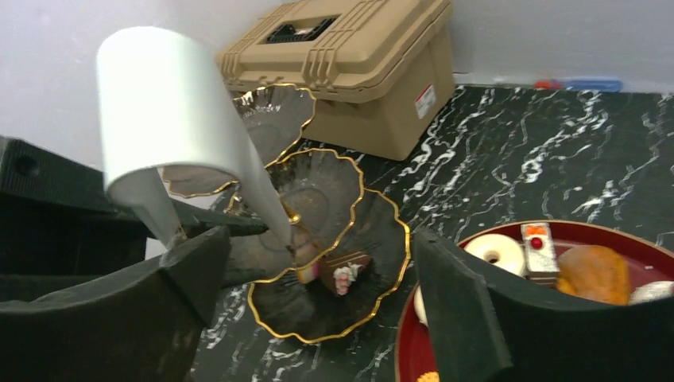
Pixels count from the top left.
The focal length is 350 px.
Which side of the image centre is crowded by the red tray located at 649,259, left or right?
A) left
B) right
B
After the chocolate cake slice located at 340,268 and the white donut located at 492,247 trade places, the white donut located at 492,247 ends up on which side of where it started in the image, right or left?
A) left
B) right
A
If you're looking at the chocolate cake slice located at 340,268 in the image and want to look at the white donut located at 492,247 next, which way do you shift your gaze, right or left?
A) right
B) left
A
